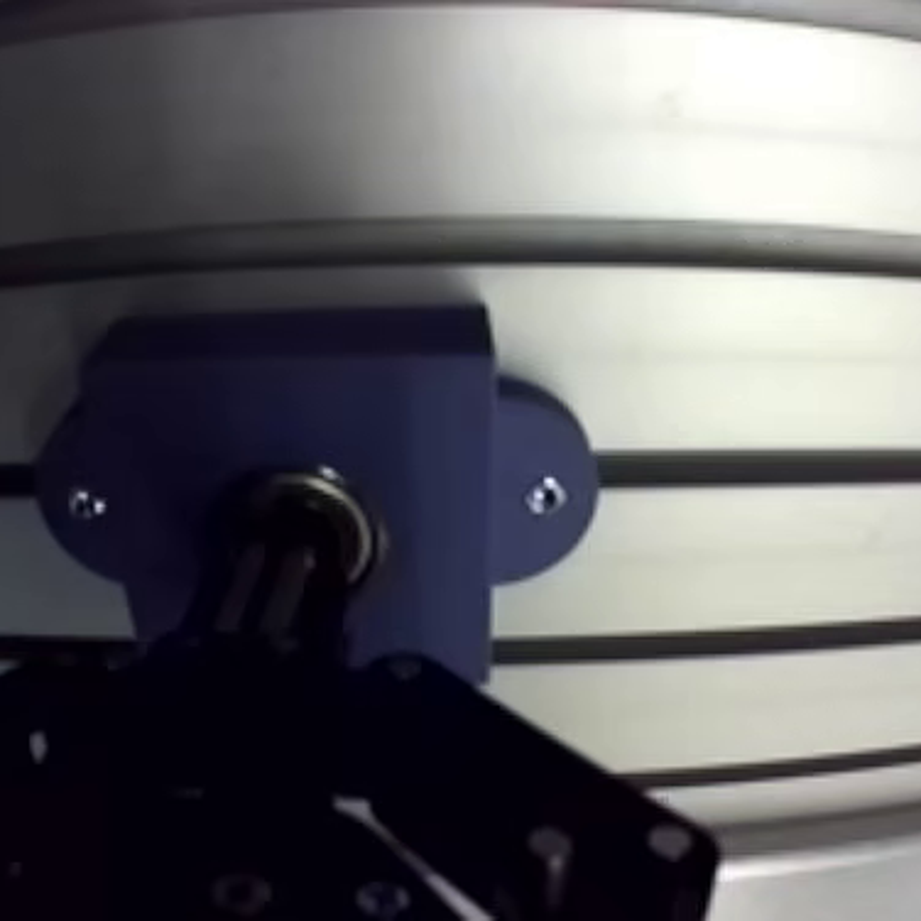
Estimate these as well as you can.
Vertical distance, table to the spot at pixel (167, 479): 1.0 inches.
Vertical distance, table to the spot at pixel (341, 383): 1.0 inches.
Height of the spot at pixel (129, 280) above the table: 0.0 inches.
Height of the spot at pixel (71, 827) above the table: 4.4 inches.
